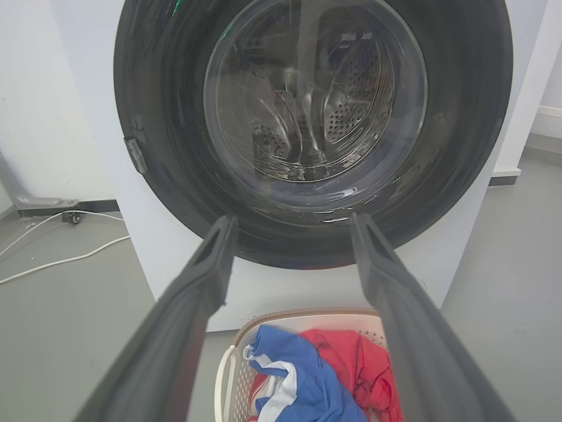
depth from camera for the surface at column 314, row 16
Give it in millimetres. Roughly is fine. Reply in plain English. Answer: About 342 millimetres.
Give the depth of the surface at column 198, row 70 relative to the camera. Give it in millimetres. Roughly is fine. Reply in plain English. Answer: It's 361 millimetres away.
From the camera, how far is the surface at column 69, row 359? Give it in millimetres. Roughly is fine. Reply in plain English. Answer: 635 millimetres.
